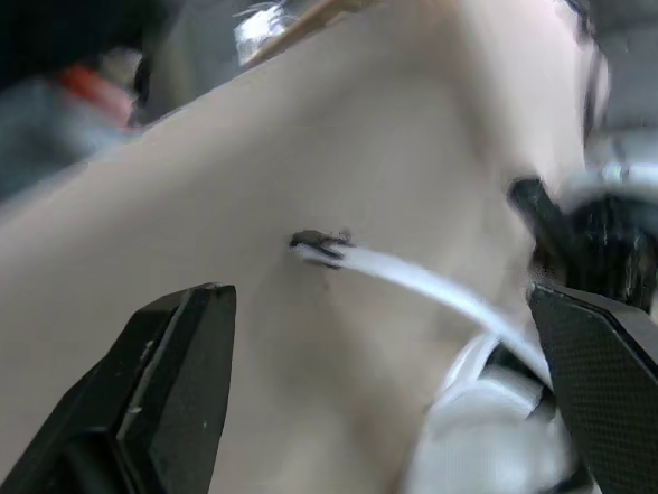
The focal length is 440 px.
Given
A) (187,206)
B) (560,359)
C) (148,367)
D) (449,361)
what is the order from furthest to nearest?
1. (449,361)
2. (187,206)
3. (560,359)
4. (148,367)

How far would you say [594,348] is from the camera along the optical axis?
0.075m

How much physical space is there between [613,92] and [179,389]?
220 millimetres

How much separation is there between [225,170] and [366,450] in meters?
0.101

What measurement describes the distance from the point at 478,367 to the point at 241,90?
0.140m

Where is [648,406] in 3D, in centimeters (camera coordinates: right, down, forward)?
(4.7, 2.3, 6.1)

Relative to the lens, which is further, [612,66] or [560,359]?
[612,66]

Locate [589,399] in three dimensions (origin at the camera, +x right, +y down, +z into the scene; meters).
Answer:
(0.047, 0.028, 0.077)

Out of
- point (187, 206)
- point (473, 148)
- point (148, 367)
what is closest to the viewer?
point (148, 367)

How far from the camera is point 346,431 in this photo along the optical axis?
13.8 cm

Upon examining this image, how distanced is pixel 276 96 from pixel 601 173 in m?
0.132

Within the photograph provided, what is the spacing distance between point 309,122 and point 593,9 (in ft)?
0.473

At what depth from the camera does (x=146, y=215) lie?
0.120m

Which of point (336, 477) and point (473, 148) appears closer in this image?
point (336, 477)

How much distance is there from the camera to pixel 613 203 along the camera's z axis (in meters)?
0.165

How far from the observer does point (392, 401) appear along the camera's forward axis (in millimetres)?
154

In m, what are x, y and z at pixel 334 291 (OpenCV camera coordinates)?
(0.002, 0.016, 0.153)

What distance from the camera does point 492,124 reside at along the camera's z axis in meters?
0.269

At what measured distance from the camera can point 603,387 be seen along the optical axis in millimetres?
73

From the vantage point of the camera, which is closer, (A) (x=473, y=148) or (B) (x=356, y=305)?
(B) (x=356, y=305)

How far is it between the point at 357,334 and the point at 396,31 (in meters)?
0.170

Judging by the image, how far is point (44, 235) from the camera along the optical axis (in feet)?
0.340

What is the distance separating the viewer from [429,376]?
0.170 metres
